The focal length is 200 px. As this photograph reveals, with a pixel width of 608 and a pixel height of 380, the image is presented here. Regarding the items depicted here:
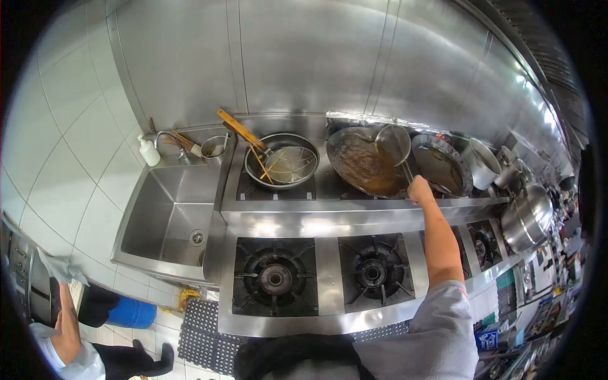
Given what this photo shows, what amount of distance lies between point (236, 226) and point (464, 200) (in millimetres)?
1172

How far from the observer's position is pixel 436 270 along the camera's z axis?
1.030 ft

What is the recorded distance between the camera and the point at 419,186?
494mm

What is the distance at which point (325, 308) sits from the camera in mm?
576

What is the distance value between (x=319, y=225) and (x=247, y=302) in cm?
41.5

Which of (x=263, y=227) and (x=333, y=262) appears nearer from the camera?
(x=333, y=262)

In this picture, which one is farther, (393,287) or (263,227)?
(263,227)

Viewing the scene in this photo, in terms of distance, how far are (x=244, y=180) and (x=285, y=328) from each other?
0.583m

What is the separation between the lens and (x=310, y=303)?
58.5 cm

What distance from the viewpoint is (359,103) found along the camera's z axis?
77.9 centimetres

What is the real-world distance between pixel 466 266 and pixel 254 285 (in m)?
0.971

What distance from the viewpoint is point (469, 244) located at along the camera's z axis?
2.260ft

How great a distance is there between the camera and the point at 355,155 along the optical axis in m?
0.764

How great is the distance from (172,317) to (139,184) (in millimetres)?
999

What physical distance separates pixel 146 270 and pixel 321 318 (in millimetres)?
991

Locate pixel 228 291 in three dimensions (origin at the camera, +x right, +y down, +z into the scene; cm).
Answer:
(-24.8, 34.5, 59.8)

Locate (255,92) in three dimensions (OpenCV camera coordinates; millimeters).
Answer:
(-200, -476, 799)

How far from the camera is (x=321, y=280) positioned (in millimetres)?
637

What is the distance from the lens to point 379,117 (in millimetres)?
822

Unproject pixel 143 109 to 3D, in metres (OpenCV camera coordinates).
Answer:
(-0.819, -0.447, 0.704)
